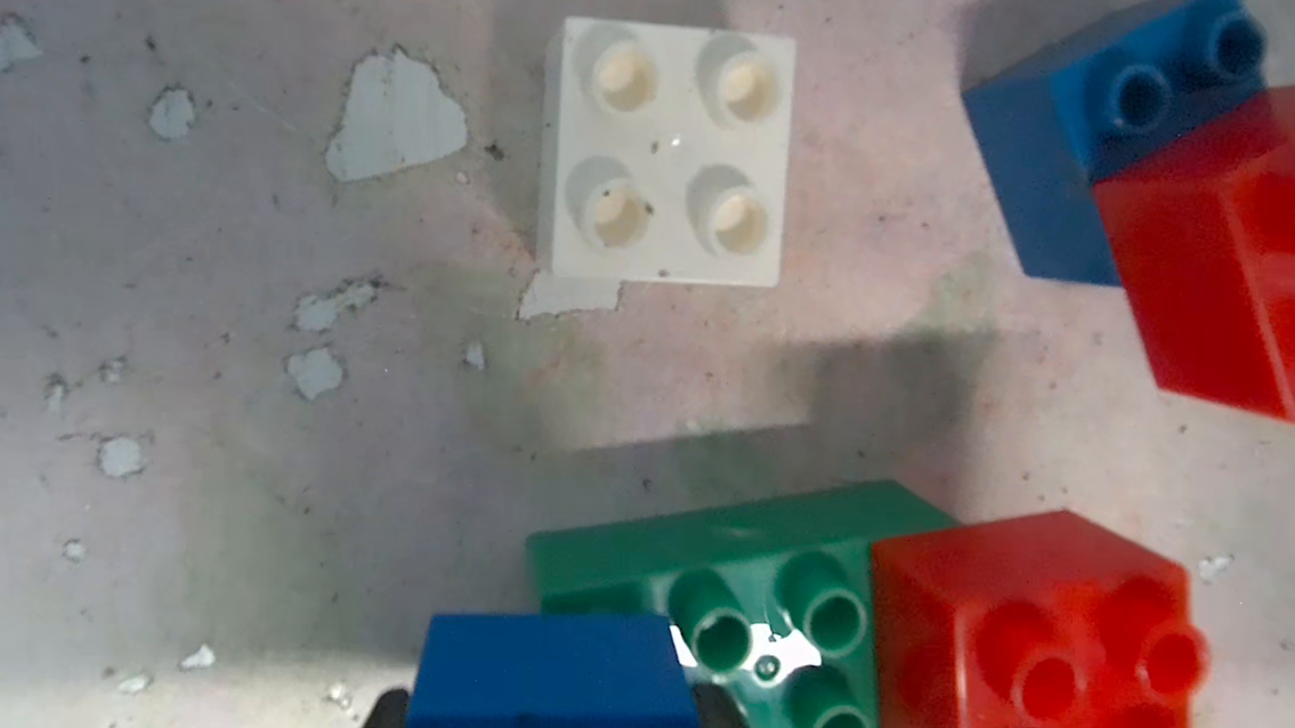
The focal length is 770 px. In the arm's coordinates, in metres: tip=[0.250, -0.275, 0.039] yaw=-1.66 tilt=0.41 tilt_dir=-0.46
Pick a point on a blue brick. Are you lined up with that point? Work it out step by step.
Blue brick: pixel (548, 710)
Where the gripper would land: (552, 699)
Gap right in the picture ≈ -0.003 m
Gap up in the picture ≈ 0.009 m
Picture right, in the arm's axes = (cos(yaw), sin(yaw)) = (cos(-1.66), sin(-1.66)) = (-0.089, -0.996)
Picture up, in the arm's axes = (-sin(yaw), cos(yaw)) = (0.996, -0.089)
Move = gap right × picture right + gap up × picture up = -0.003 × (-0.089, -0.996) + 0.009 × (0.996, -0.089) = (0.009, 0.002) m
New position = tip + move = (0.250, -0.275) + (0.009, 0.002) = (0.259, -0.273) m
Distance to move = √(0.009² + 0.002²) = 0.009 m
Lined up (within 0.02 m)? 0.009 < 0.02, so yes
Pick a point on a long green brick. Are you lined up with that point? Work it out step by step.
Long green brick: pixel (753, 572)
Where the gripper would land: (552, 699)
Gap right in the picture ≈ 0.029 m
Gap up in the picture ≈ 0.009 m
Picture right, in the arm's axes = (cos(yaw), sin(yaw)) = (cos(-1.66), sin(-1.66)) = (-0.089, -0.996)
Picture up, in the arm's axes = (-sin(yaw), cos(yaw)) = (0.996, -0.089)
Move = gap right × picture right + gap up × picture up = 0.029 × (-0.089, -0.996) + 0.009 × (0.996, -0.089) = (0.006, -0.030) m
New position = tip + move = (0.250, -0.275) + (0.006, -0.030) = (0.256, -0.305) m
Distance to move = √(0.006² + (-0.030)²) = 0.031 m
Lined up (within 0.02 m)? 0.031 ≥ 0.02, so no
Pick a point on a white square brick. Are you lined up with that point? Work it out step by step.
White square brick: pixel (662, 201)
Where the gripper would land: (552, 699)
Gap right in the picture ≈ 0.016 m
Gap up in the picture ≈ 0.057 m
Picture right, in the arm's axes = (cos(yaw), sin(yaw)) = (cos(-1.66), sin(-1.66)) = (-0.089, -0.996)
Picture up, in the arm's axes = (-sin(yaw), cos(yaw)) = (0.996, -0.089)
Move = gap right × picture right + gap up × picture up = 0.016 × (-0.089, -0.996) + 0.057 × (0.996, -0.089) = (0.055, -0.021) m
New position = tip + move = (0.250, -0.275) + (0.055, -0.021) = (0.305, -0.296) m
Distance to move = √(0.055² + (-0.021)²) = 0.059 m
Lined up (within 0.02 m)? 0.059 ≥ 0.02, so no
